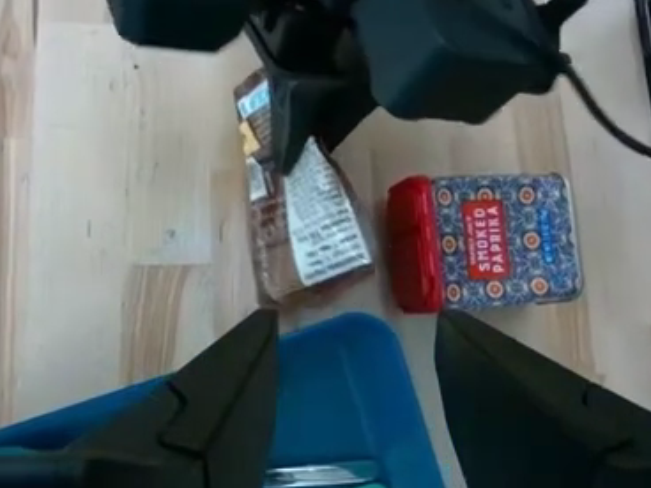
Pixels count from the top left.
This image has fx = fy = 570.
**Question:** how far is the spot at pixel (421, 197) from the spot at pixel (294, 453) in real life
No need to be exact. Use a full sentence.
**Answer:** Taking depth into account, the spot at pixel (294, 453) and the spot at pixel (421, 197) are 14 centimetres apart.

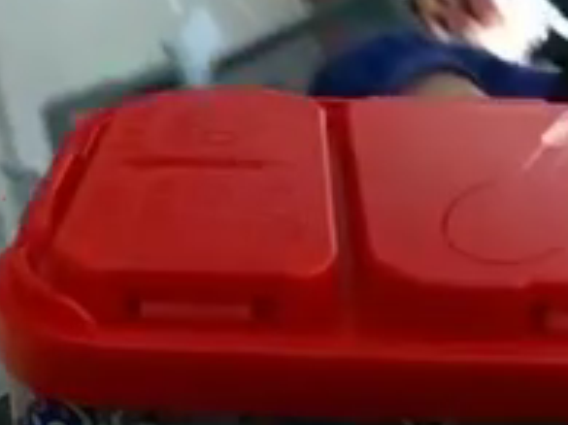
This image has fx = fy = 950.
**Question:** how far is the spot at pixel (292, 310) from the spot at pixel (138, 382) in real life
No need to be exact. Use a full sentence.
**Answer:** Taking depth into account, the spot at pixel (138, 382) and the spot at pixel (292, 310) are 1 centimetre apart.

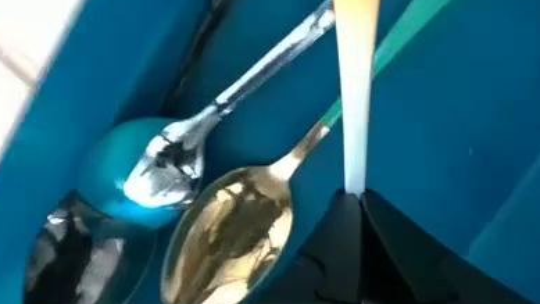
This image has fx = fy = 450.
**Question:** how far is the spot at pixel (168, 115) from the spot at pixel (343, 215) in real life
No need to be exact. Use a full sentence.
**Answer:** Taking depth into account, the spot at pixel (343, 215) and the spot at pixel (168, 115) are 11 centimetres apart.

